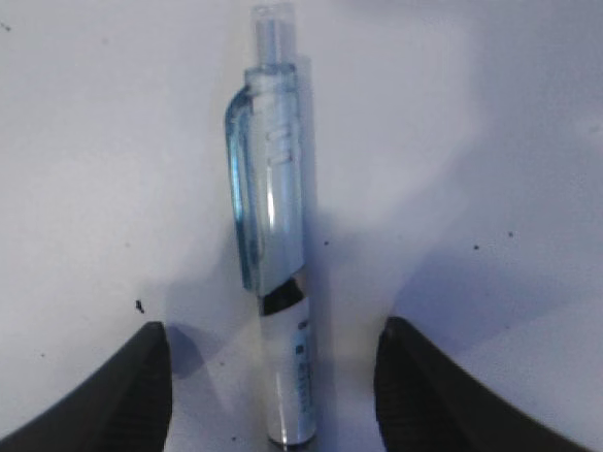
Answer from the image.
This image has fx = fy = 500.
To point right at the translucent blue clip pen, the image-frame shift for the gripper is up.
